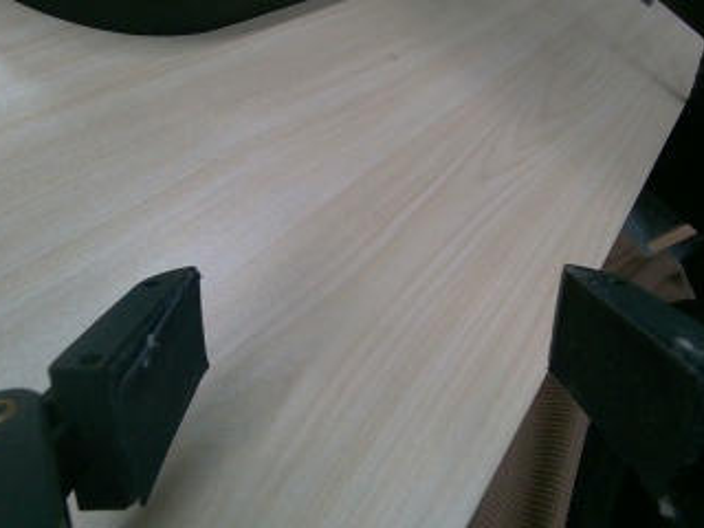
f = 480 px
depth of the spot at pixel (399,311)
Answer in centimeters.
17.7

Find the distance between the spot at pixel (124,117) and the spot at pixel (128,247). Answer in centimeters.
5.4

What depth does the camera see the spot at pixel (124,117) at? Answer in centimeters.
16.9

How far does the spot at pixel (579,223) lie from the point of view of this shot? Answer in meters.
0.247

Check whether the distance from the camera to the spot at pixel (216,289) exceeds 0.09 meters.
Yep

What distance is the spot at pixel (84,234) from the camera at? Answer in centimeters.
14.3

